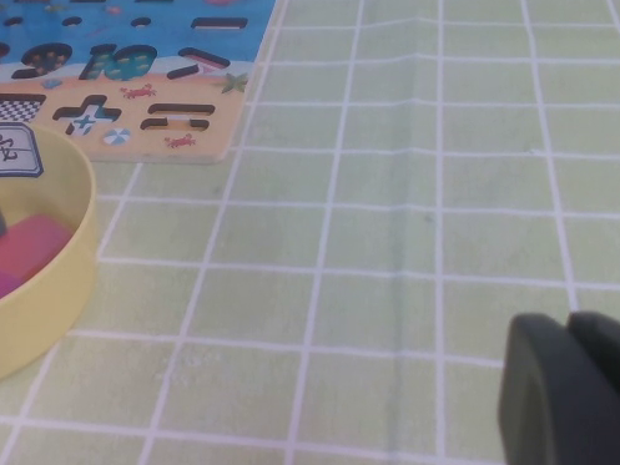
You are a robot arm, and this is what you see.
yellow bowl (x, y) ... (30, 304)
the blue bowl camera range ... Can't see any blue bowl.
